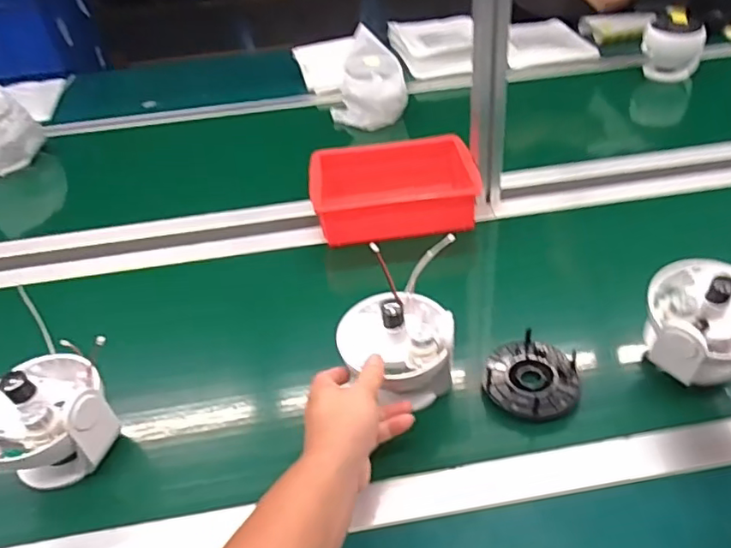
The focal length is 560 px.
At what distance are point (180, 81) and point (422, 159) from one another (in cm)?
91.0

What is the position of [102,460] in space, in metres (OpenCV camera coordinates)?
(-0.266, 0.189, 0.593)

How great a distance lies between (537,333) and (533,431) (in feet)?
4.572

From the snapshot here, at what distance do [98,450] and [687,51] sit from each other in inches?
49.34

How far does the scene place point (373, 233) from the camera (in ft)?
2.721

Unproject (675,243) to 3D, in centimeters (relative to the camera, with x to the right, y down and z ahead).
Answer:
(91.6, -9.0, 159.9)

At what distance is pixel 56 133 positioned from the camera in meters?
1.194

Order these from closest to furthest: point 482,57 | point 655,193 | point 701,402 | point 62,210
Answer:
point 701,402 < point 482,57 < point 62,210 < point 655,193

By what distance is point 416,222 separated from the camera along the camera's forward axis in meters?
0.826

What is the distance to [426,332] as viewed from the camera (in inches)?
21.92

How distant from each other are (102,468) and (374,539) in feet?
0.969

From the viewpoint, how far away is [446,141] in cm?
90.7

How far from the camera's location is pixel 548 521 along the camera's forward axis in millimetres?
485

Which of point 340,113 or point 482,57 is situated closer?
point 482,57

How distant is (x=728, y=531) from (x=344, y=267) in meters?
0.593

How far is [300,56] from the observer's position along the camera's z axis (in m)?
1.293

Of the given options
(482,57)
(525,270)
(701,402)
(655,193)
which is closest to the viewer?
(701,402)

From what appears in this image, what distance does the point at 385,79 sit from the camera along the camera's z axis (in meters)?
1.052

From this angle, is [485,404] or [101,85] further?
[101,85]

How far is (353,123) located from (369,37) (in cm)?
16.7

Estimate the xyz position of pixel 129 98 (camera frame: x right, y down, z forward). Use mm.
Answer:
(-579, -433, 1435)

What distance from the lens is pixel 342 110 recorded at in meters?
1.150

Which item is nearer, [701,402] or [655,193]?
[701,402]
